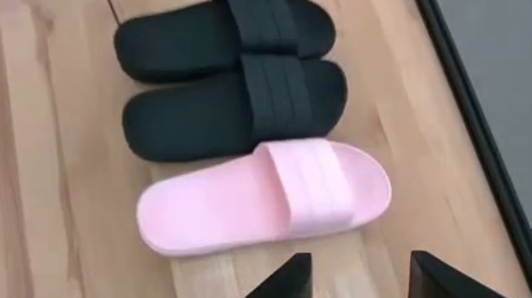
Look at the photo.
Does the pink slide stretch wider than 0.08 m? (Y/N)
Y
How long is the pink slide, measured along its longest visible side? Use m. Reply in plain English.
I make the pink slide about 0.254 m.
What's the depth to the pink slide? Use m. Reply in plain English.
Roughly 0.407 m from the viewpoint.
